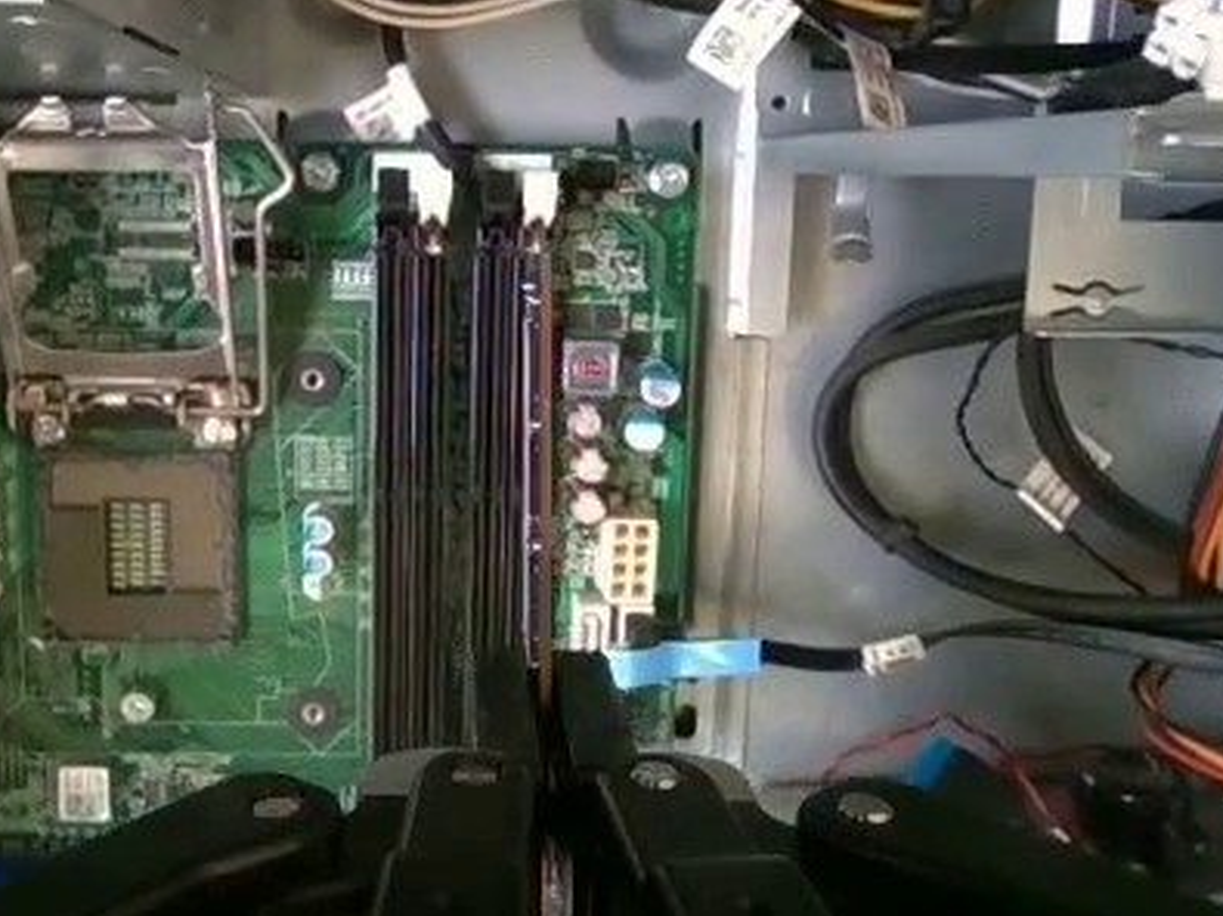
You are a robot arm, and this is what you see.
<question>Would a hand coming straight in from the right edge of the frame pass the processor socket's horizontal position before reaching the ram's?</question>
<answer>no</answer>
<question>If a tracker's offset is estimated x minus true x (rightward positive), and it put the estimate on the processor socket when the truth was the ram, is the offset positive or negative?</question>
<answer>negative</answer>
<question>If the goal is to get the green motherboard @ <208, 682> farther from the photo's vertical midline, should I tap its right or left side?</question>
<answer>right</answer>
